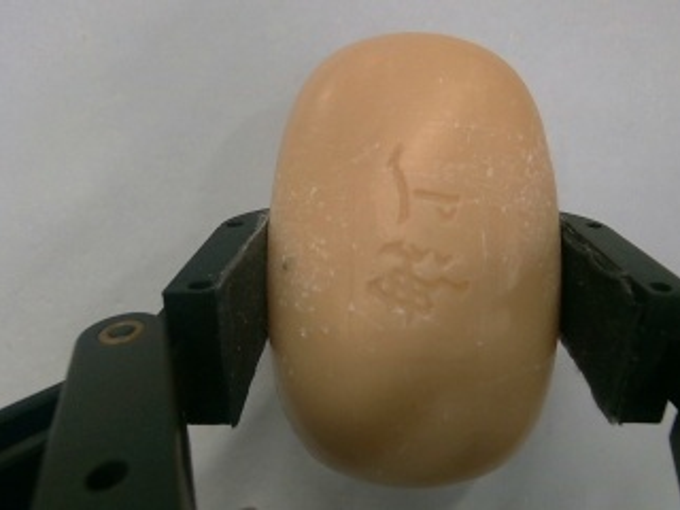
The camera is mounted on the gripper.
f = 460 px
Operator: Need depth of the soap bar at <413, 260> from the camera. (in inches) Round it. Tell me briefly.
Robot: About 3 in from the camera.
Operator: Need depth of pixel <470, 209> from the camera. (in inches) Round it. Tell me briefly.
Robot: About 3 in from the camera.
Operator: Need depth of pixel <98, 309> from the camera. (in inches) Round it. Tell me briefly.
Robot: About 5 in from the camera.
